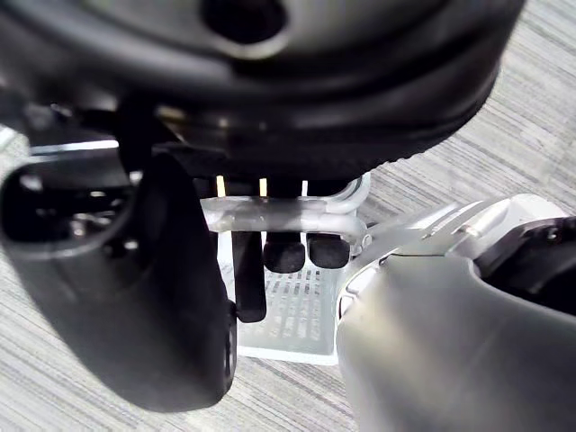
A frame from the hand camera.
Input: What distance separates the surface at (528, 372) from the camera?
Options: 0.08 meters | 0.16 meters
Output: 0.08 meters
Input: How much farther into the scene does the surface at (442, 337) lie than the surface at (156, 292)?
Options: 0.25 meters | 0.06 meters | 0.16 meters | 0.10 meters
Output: 0.06 meters
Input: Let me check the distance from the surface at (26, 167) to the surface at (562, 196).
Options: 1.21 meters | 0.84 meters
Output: 0.84 meters
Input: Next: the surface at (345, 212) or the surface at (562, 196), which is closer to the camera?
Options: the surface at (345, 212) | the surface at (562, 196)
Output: the surface at (345, 212)
